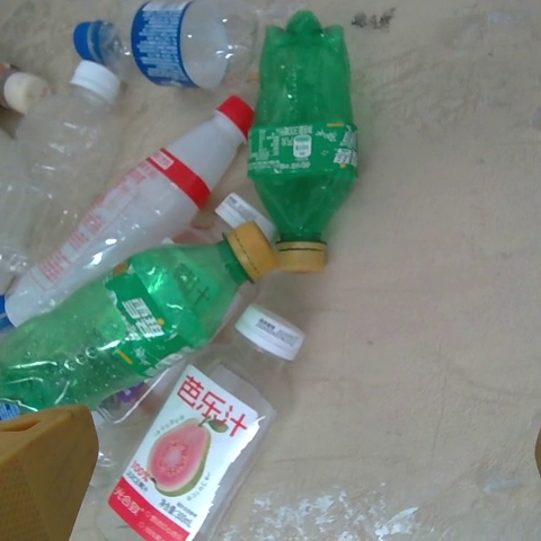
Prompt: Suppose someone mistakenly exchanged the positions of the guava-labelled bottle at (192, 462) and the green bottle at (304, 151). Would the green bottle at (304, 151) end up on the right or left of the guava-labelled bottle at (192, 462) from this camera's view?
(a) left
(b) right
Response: (a) left

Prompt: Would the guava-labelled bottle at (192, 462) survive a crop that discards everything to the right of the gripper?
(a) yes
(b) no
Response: (a) yes

